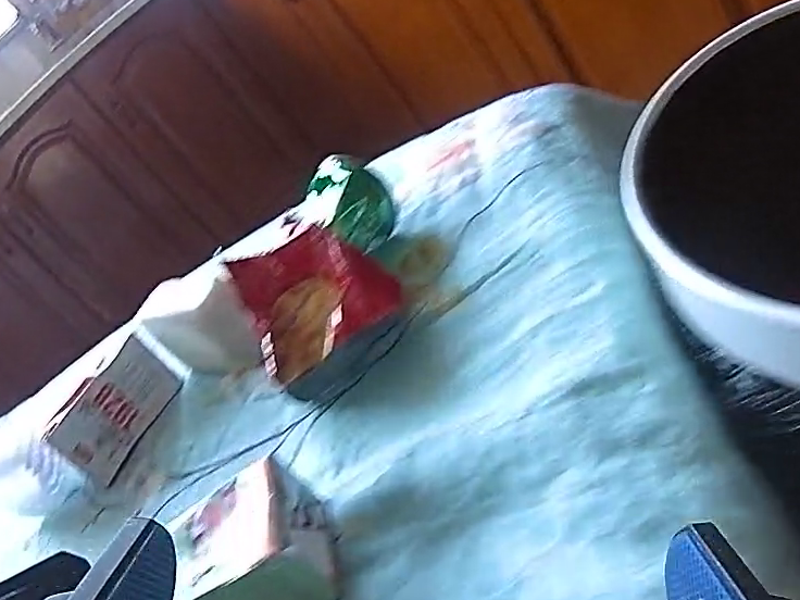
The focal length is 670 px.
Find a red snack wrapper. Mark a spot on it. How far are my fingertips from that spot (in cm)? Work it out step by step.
Where the fingertips would meet: pixel (422, 525), depth ≈ 12.9 cm
Red snack wrapper: pixel (320, 303), depth ≈ 26.4 cm
Ahead = object depth − fingertip depth = 26.4 − 12.9 = 13.5 cm
Right of the fingertips ≈ -4.0 cm
Down from the fingertips ≈ -5.1 cm
Total distance = √(ahead² + right² + down²) = √(13.5² + (-4.0)² + (-5.1)²) = 15.0 cm
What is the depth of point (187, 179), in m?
1.425
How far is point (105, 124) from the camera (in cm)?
131.0
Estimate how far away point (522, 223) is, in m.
0.272
